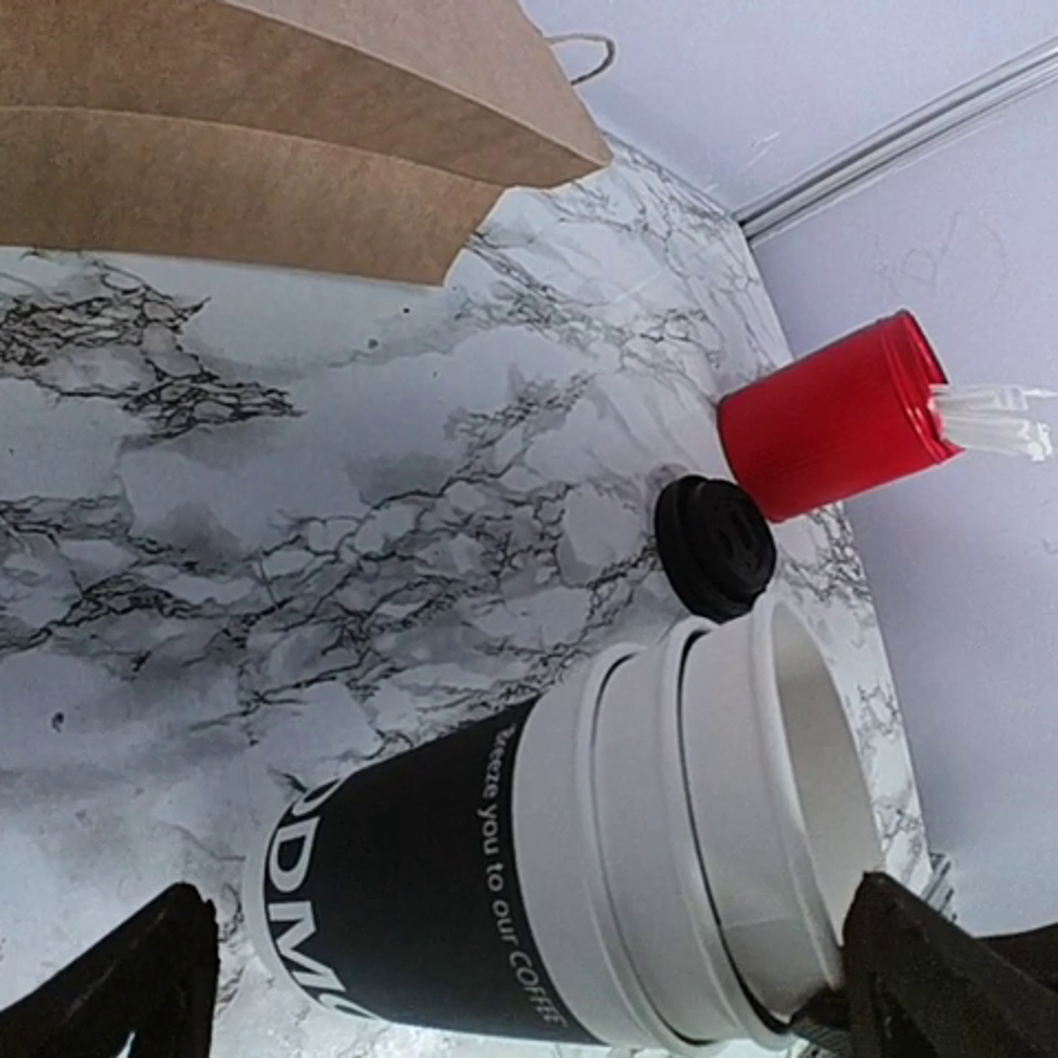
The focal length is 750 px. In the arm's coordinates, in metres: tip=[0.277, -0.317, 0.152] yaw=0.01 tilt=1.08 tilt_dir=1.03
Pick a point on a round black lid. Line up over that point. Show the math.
Round black lid: at (713, 545)
Where the gripper would land: (186, 876)
Gap right in the image ≈ 0.260 m
Gap up in the image ≈ 0.173 m
Image right, in the arm's axes = (cos(yaw), sin(yaw)) = (cos(0.01), sin(0.01)) = (1.000, 0.010)
Image up, in the arm's axes = (-sin(yaw), cos(yaw)) = (-0.010, 1.000)
Move = gap right · image right + gap up · image up = 0.260 · (1.000, 0.010) + 0.173 · (-0.010, 1.000) = (0.258, 0.176) m
Target = tip + move = (0.277, -0.317) + (0.258, 0.176) = (0.535, -0.141) m
Distance to move = √(0.258² + 0.176²) = 0.312 m
Lined up to begin with (within 0.02 m)? 0.312 ≥ 0.02, so no
